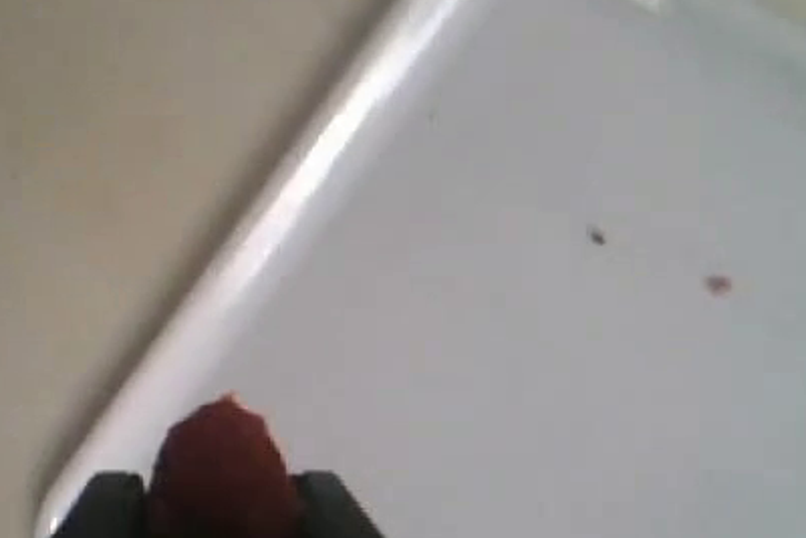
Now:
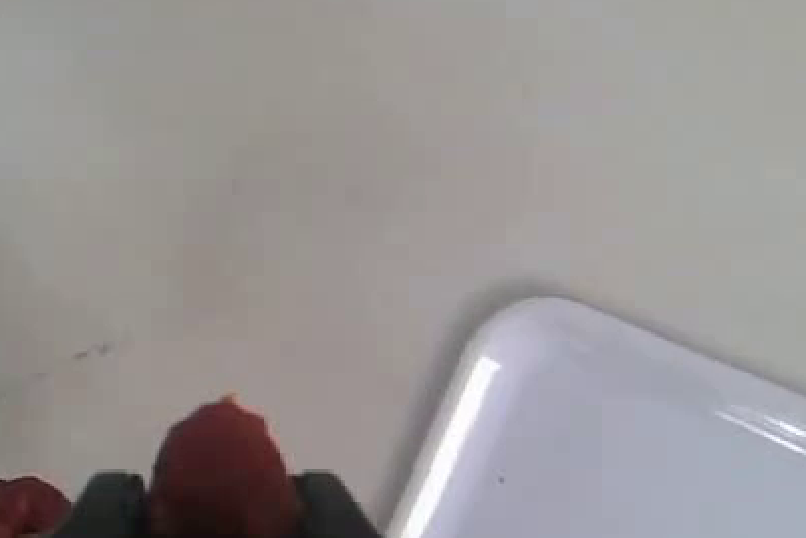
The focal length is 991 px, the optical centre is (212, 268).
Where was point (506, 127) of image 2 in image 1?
out of view
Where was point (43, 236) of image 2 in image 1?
out of view
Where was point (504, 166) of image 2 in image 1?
out of view
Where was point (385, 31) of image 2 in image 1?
out of view
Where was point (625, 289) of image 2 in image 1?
out of view
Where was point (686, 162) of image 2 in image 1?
out of view
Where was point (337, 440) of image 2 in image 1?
[230, 49]
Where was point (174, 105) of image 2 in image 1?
out of view
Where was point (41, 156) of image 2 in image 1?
out of view
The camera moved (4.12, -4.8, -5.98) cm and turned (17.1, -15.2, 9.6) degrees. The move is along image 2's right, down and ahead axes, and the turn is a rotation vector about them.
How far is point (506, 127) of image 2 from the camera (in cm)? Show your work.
Same point in image 1: out of view, so can't triangulate
Estimated depth: about 35.4 cm
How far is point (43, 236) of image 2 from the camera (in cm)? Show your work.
Same point in image 1: out of view, so can't triangulate
Estimated depth: about 64.3 cm
